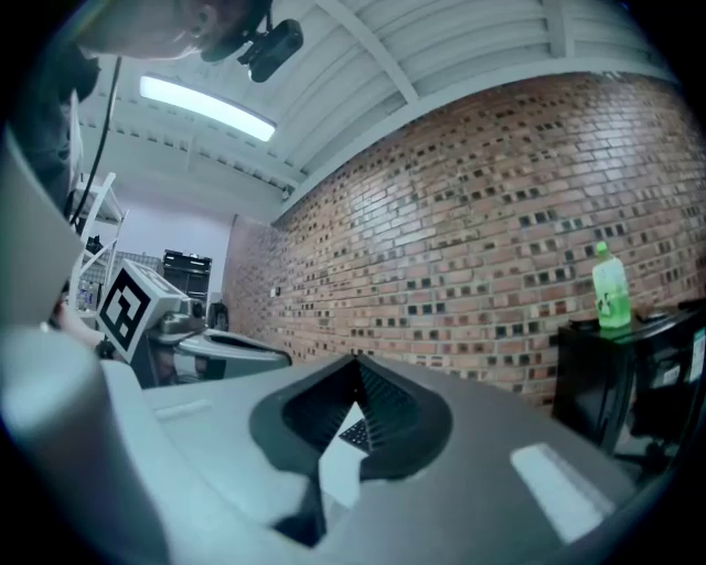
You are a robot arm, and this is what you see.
the spot at pixel x=348, y=340 z-depth (inches): 40.1
the spot at pixel x=242, y=179 z-depth (inches): 72.3
the spot at pixel x=396, y=305 z-depth (inches): 33.2
the spot at pixel x=312, y=125 z-depth (inches): 53.8
